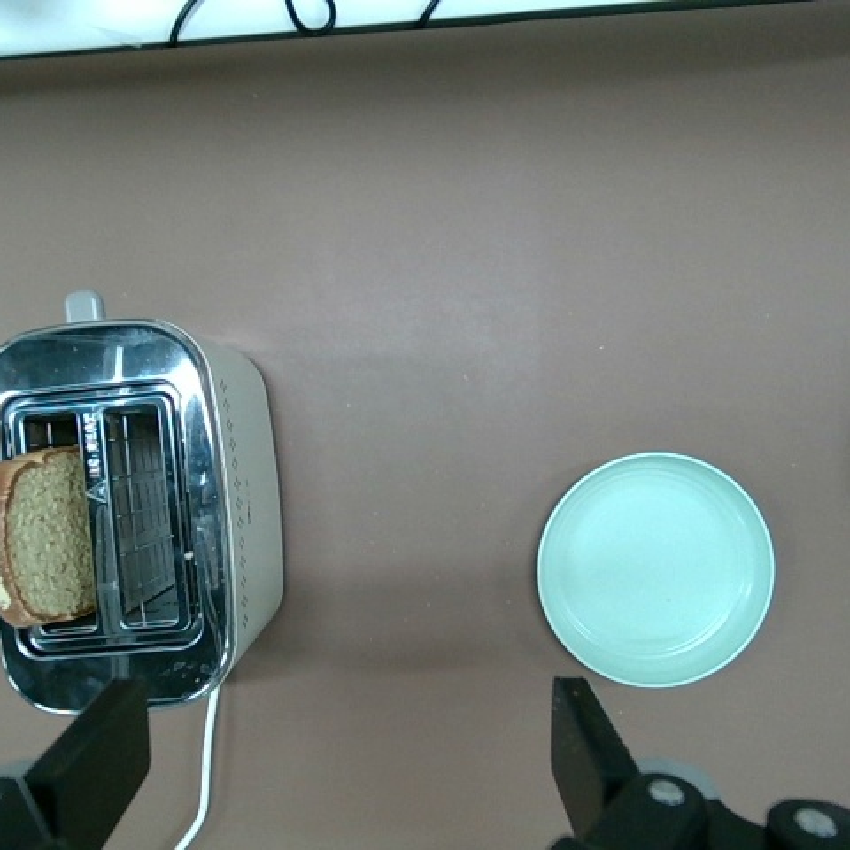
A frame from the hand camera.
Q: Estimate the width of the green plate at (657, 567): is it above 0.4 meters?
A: no
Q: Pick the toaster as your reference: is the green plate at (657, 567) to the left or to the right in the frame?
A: right
